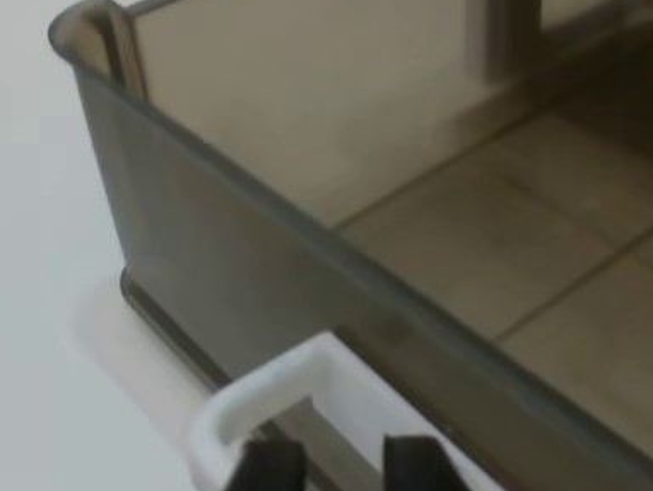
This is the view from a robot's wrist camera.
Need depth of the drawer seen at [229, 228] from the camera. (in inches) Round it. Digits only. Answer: 8
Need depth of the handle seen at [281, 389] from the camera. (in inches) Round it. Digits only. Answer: 8
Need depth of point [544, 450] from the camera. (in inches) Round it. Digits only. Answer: 6
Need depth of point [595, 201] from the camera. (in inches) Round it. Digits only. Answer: 12
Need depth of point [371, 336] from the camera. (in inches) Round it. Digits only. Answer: 7
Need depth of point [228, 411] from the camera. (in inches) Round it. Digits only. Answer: 7
